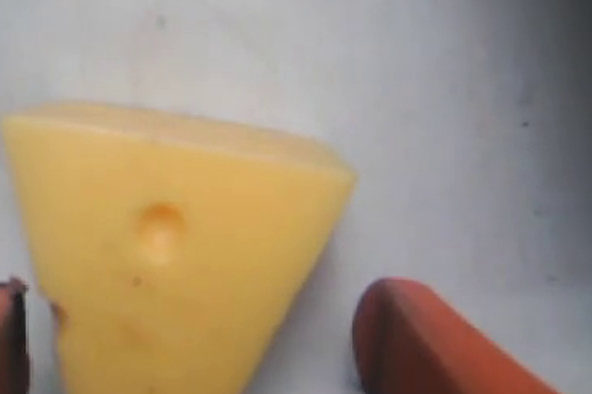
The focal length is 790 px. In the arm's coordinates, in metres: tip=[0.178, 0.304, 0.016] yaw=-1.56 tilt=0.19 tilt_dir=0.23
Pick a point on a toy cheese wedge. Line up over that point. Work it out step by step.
Toy cheese wedge: at (169, 290)
Going straight down, the gripper lands at: (202, 337)
Error right in the picture ≈ -0.005 m
Error up in the picture ≈ 0.010 m
Picture right, in the arm's axes = (cos(yaw), sin(yaw)) = (cos(-1.56), sin(-1.56)) = (0.011, -1.000)
Picture up, in the arm's axes = (-sin(yaw), cos(yaw)) = (1.000, 0.011)
Move = error right × picture right + error up × picture up = -0.005 × (0.011, -1.000) + 0.010 × (1.000, 0.011) = (0.010, 0.005) m
Target = tip + move = (0.178, 0.304) + (0.010, 0.005) = (0.188, 0.309) m
Length of the move = √(0.010² + 0.005²) = 0.011 m
Lined up to begin with (within 0.02 m)? 0.011 < 0.02, so yes
